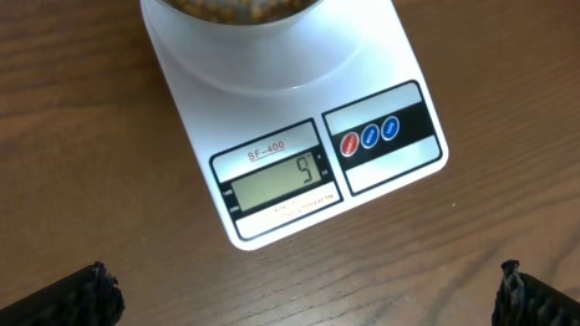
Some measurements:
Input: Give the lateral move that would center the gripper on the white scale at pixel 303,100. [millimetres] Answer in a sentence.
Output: I'd say 5 mm left.
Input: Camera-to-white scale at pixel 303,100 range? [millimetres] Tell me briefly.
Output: About 248 mm from the camera.
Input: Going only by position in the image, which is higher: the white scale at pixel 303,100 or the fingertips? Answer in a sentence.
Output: The white scale at pixel 303,100 is higher in the image.
